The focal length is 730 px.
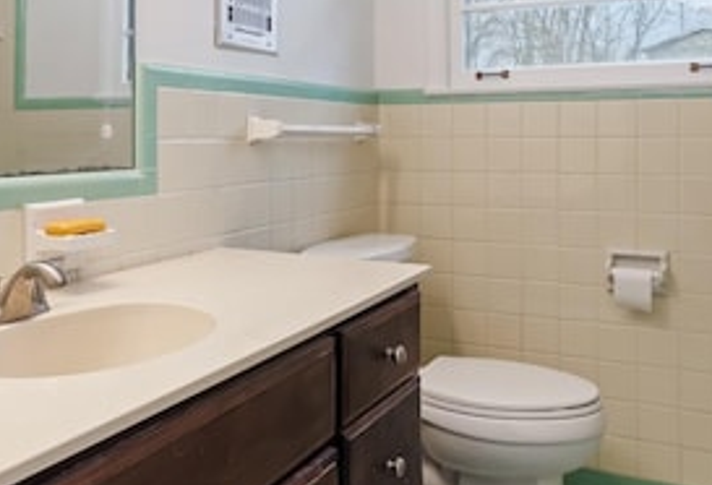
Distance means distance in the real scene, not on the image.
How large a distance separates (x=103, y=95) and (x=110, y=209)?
0.74 feet

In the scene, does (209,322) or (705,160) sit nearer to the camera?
(209,322)

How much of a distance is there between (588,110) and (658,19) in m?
0.33

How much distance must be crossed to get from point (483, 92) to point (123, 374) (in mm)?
1726

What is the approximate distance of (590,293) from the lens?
88.8 inches

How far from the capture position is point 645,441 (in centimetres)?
227

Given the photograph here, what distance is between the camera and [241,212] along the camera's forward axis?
175 centimetres

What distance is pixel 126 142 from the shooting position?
1.42 m

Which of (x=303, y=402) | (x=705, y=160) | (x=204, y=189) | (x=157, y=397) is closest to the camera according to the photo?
(x=157, y=397)

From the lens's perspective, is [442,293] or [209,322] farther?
[442,293]

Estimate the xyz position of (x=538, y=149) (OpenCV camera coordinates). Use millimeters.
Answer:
(551, -294, 2261)

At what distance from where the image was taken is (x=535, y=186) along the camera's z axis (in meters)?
2.28

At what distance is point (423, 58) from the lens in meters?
2.37

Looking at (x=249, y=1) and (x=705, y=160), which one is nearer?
(x=249, y=1)

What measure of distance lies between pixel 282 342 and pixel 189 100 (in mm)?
769

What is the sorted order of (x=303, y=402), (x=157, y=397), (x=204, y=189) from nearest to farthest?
1. (x=157, y=397)
2. (x=303, y=402)
3. (x=204, y=189)

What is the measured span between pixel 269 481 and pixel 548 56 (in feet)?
5.59

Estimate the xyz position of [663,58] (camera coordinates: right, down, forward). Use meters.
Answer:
(0.89, -0.54, 2.13)

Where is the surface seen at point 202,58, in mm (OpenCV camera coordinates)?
(-351, -418, 1593)

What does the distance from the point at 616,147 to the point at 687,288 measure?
434 mm

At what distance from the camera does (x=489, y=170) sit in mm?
2330

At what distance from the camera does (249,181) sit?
5.80 ft

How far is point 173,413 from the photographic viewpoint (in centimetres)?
81
